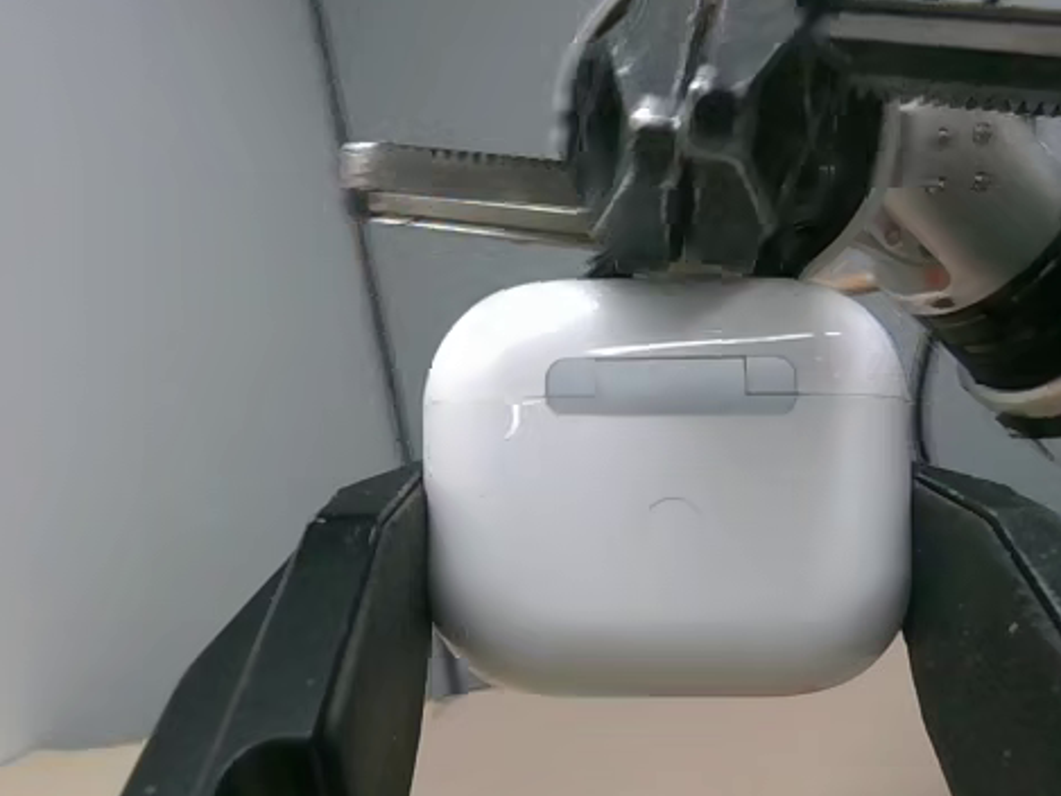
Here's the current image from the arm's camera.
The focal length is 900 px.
The white case is approximately 5.0 cm in width.
